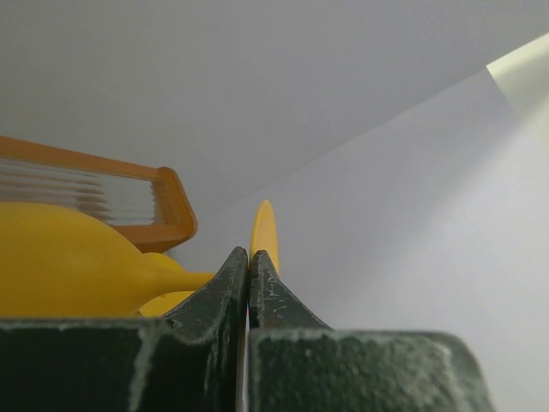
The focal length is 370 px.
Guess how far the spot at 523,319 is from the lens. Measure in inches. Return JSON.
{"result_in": 27.4}
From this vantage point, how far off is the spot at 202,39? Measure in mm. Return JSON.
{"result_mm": 449}
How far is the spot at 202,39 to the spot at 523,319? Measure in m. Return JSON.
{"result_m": 0.737}
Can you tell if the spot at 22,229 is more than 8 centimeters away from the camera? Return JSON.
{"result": true}
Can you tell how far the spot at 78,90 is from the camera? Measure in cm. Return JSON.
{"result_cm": 44.5}
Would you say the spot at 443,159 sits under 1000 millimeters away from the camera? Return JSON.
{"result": true}
